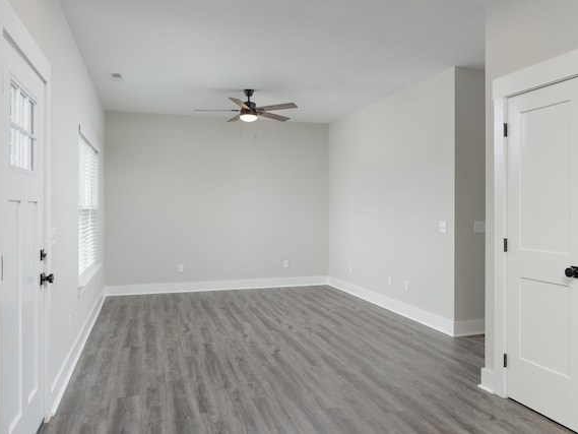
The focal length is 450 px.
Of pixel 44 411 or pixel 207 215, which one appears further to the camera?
pixel 207 215

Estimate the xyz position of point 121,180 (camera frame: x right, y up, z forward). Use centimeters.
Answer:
(-264, 58, 705)

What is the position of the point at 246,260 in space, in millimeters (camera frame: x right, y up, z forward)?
(-731, -751, 7662)

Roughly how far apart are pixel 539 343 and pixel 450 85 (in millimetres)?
2972

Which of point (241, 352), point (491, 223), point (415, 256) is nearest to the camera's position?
point (491, 223)

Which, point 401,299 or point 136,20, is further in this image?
point 401,299

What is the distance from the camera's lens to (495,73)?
3244mm

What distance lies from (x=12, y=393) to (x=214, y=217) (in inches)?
215

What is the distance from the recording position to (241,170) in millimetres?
7636

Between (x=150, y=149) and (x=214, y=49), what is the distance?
132 inches

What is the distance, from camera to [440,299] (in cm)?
496

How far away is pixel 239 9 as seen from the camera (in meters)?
3.41

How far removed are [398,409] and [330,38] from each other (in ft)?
10.1

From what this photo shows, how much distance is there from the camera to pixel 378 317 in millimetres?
5505

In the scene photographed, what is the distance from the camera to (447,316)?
484cm

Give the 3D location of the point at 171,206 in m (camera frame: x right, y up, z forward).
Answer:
(-1.92, 0.17, 7.29)

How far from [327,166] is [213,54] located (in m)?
4.05

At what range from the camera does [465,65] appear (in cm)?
468

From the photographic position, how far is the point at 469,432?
2615 millimetres

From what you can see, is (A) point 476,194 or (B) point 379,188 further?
(B) point 379,188

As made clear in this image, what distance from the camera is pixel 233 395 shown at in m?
3.19

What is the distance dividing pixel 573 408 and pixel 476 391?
703mm

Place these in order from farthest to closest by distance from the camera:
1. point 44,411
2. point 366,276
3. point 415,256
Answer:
point 366,276 > point 415,256 > point 44,411
